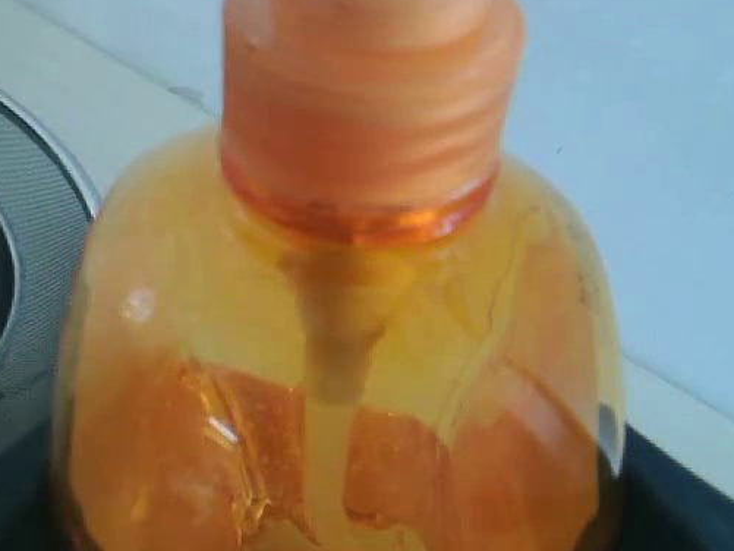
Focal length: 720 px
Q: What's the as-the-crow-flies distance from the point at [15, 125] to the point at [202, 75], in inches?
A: Around 7.4 in.
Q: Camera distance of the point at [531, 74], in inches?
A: Somewhere near 15.2 in.
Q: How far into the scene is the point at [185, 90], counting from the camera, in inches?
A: The camera is 17.4 in from the point at [185, 90].
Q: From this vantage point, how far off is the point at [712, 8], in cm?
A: Approximately 34.3 cm.
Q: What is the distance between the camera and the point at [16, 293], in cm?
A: Roughly 23.2 cm.
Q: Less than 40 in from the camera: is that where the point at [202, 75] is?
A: Yes
